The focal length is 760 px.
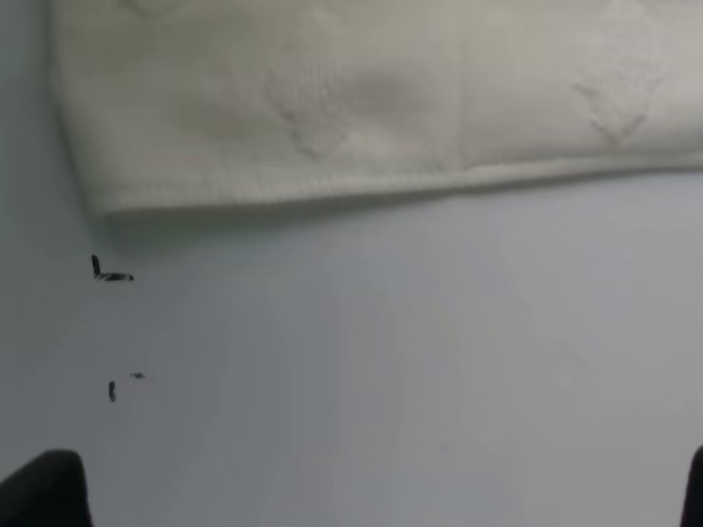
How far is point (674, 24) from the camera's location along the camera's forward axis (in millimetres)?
217

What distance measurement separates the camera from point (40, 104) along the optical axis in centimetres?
23.8

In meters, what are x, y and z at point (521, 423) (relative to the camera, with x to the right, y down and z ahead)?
(0.053, 0.050, 0.238)

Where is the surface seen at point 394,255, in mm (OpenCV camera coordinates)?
(13, -3, 235)

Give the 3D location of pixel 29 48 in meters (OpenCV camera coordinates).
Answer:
(-0.097, -0.065, 0.236)

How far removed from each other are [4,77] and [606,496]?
0.226 meters

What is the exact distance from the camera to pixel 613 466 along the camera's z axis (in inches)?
9.36

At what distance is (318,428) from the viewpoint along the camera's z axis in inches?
9.55

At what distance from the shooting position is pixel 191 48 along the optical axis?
228mm

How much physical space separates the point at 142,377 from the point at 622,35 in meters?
0.176

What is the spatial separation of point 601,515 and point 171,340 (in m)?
0.146

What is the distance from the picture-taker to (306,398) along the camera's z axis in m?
0.242

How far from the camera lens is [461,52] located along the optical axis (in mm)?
224

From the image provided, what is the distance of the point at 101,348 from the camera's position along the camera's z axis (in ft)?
0.807

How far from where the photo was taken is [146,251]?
24.1 cm

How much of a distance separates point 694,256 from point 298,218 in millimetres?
119

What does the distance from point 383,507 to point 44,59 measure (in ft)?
0.569

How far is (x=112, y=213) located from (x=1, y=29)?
0.065 m
